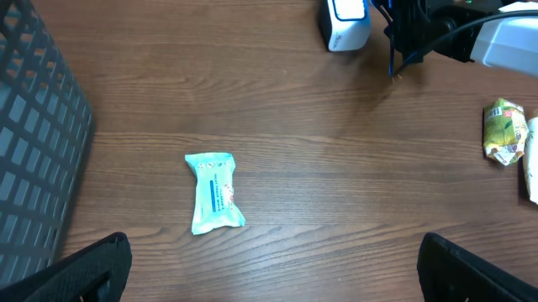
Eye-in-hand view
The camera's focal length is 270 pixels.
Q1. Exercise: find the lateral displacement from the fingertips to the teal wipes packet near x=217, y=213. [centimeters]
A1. 7.7cm to the left

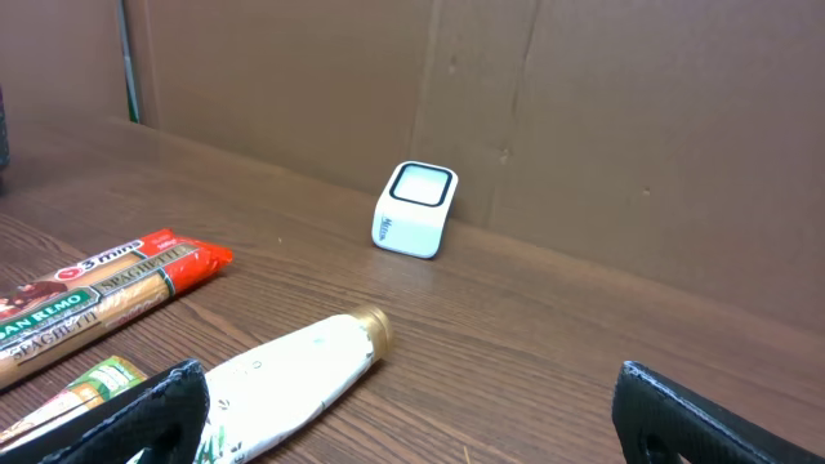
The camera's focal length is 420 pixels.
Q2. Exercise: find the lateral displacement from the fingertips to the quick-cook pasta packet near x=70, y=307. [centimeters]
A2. 26.3cm to the left

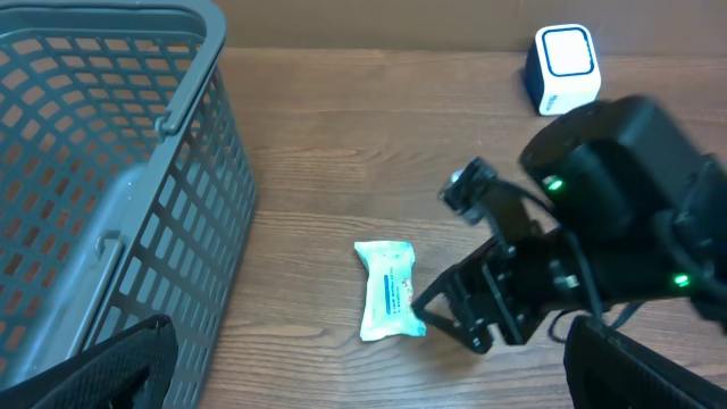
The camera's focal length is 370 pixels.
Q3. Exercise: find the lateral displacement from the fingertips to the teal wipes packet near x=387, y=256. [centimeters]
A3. 3.0cm to the right

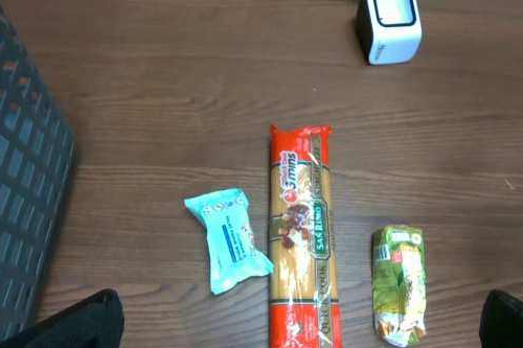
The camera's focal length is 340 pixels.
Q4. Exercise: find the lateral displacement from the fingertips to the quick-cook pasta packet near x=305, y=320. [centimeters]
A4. 1.2cm to the right

